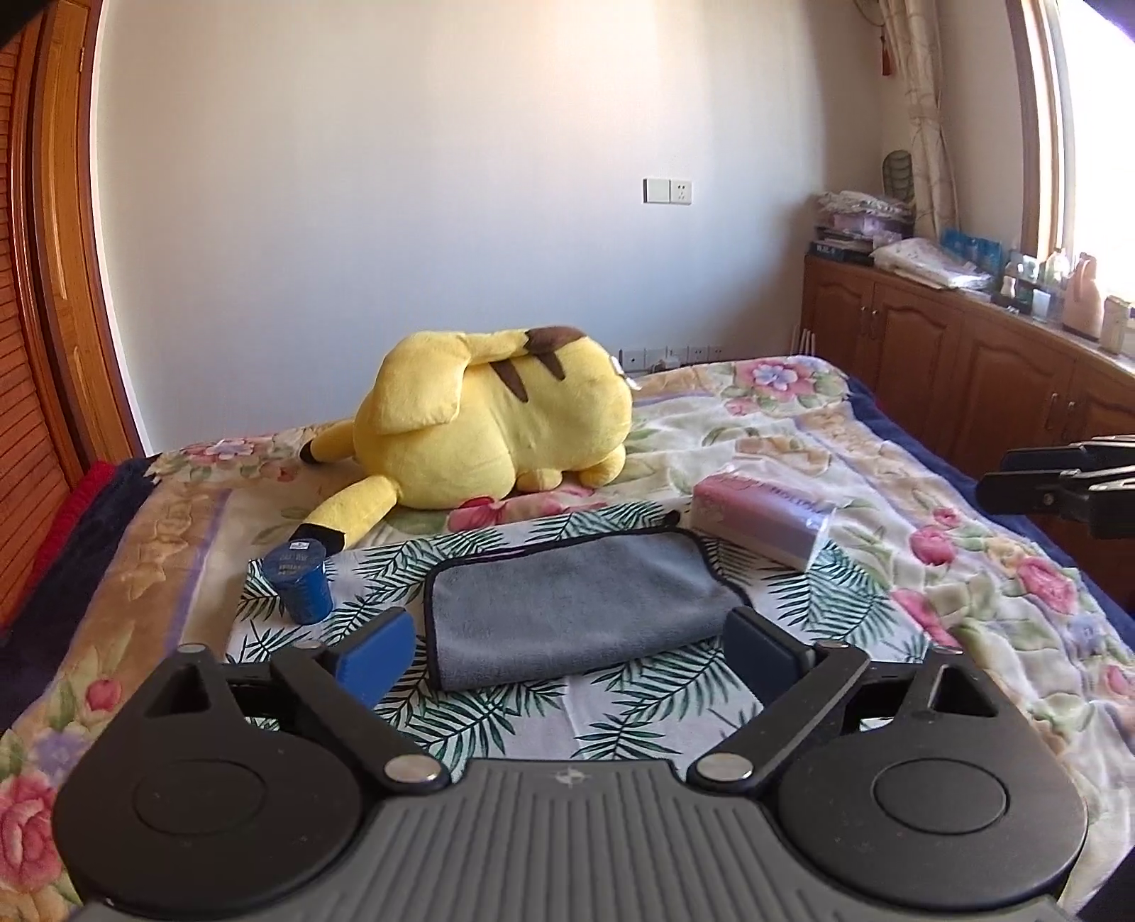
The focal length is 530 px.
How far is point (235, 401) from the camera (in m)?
1.503
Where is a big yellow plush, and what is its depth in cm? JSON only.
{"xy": [462, 418], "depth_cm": 65.2}
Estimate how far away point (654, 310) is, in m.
1.726
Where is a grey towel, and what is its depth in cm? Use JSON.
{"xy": [557, 609], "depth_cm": 48.7}
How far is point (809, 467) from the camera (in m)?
0.773
